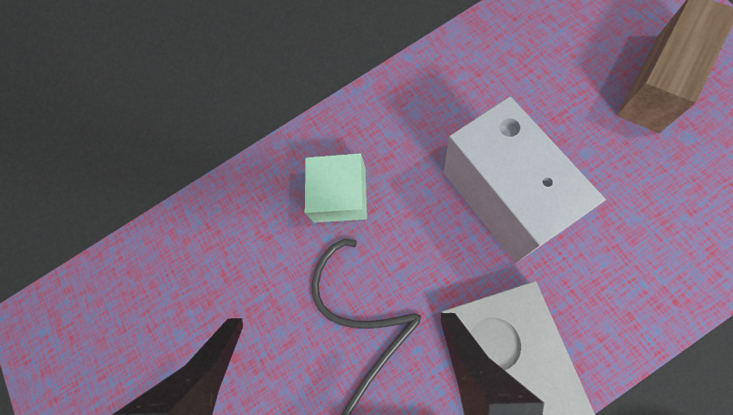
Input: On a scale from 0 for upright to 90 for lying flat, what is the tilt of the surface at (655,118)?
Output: about 0 degrees
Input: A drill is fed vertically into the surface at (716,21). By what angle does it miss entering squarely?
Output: about 0 degrees
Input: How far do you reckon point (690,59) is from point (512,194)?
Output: about 6 inches
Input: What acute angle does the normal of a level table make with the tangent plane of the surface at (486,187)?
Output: about 1 degree
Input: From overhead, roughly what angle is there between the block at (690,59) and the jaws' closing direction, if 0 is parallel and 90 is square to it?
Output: about 57 degrees
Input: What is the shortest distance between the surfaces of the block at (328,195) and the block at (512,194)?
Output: about 2 inches
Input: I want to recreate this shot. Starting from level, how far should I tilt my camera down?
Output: about 72 degrees
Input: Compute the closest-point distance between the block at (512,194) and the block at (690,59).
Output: about 3 inches
